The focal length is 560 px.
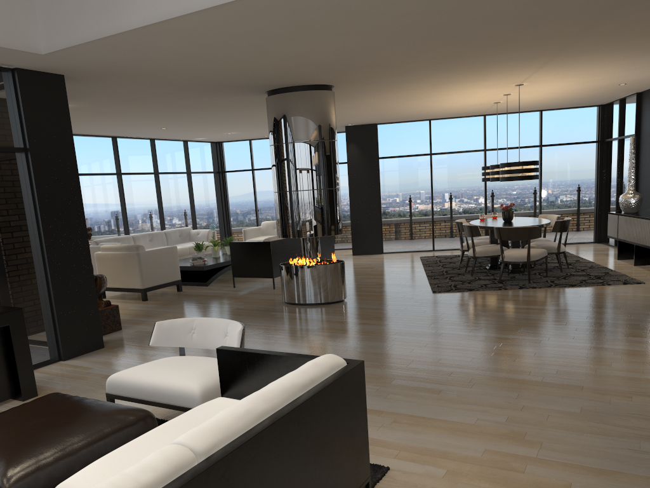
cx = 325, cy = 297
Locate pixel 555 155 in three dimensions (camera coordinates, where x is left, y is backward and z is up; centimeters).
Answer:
(-469, -1140, 289)

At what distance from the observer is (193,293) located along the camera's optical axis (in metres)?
8.90

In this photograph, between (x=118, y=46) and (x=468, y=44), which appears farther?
(x=468, y=44)

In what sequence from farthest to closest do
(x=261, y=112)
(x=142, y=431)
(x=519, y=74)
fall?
1. (x=261, y=112)
2. (x=519, y=74)
3. (x=142, y=431)

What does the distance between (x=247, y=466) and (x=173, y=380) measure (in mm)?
1709

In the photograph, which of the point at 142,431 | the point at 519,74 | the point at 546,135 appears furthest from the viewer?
the point at 546,135

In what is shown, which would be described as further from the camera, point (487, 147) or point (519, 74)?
point (487, 147)

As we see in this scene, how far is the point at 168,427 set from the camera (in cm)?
248

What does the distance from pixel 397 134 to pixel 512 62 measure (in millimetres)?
5542

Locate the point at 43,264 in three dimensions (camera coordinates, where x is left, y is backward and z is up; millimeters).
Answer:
(2686, -5347, 322)

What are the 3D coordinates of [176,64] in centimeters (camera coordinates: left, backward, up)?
(140, -529, 220)

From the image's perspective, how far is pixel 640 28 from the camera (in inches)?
201

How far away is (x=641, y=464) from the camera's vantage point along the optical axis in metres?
2.90

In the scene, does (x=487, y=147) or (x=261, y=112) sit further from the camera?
(x=487, y=147)

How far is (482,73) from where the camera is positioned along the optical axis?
682 centimetres

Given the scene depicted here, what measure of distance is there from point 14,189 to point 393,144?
8220 mm

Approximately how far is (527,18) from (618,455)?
3.45m

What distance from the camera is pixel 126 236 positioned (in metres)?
10.8

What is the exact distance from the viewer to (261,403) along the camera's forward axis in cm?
194

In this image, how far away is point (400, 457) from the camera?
10.3 ft

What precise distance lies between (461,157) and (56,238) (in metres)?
8.60

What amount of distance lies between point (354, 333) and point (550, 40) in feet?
11.2

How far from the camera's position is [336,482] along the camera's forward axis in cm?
229
